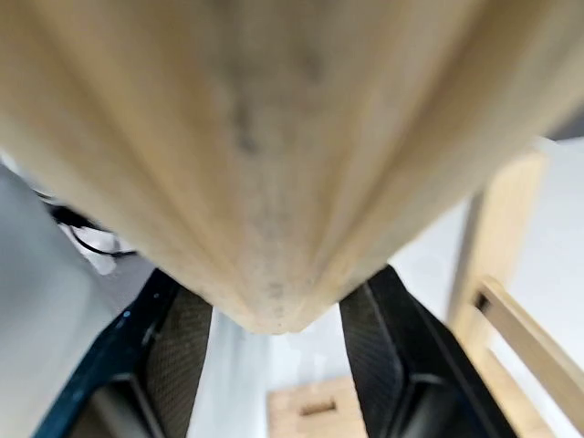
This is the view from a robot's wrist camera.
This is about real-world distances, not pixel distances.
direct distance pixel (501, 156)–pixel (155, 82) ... 2.0 inches
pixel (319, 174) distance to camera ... 1.6 inches
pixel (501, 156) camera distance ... 1.7 inches
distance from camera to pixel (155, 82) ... 1.3 inches
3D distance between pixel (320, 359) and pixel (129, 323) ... 12.2 inches
